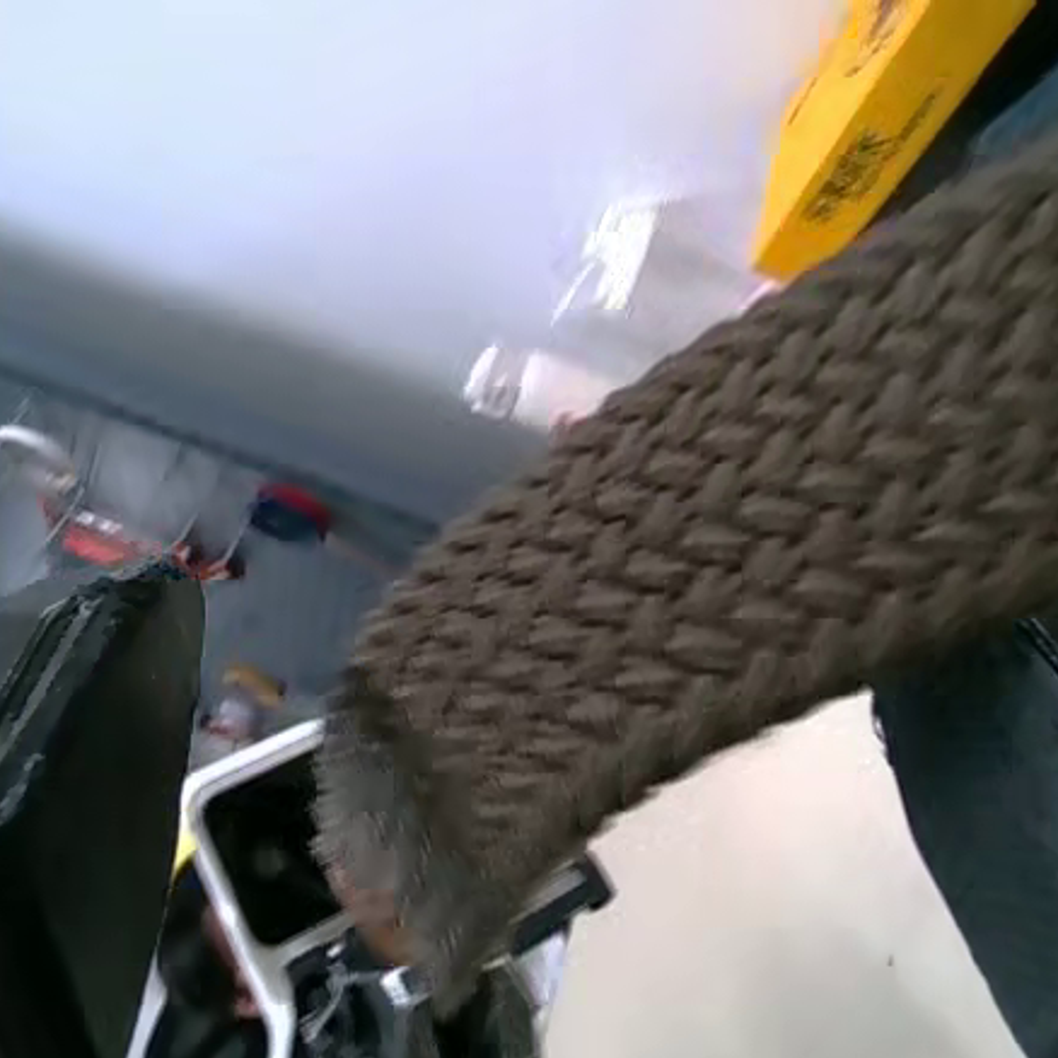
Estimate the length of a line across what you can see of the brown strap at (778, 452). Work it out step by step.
True size ≈ 2.6 cm
Endpoints: (706, 337), (905, 657)
Size in pixels = √((905 − 706)² + (657 − 337)²) = 377 px
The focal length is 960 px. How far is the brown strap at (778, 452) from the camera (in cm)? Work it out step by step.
Distance from the camera = focal length × true size ÷ size in pixels = 960 × 2.6 ÷ 377 = 6.6 cm
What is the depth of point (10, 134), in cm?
80.0
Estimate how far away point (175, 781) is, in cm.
8.6
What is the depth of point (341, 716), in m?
0.077
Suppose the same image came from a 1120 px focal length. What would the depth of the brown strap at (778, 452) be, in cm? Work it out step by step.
Distance from the camera = focal length × true size ÷ size in pixels = 1120 × 2.6 ÷ 377 = 7.7 cm
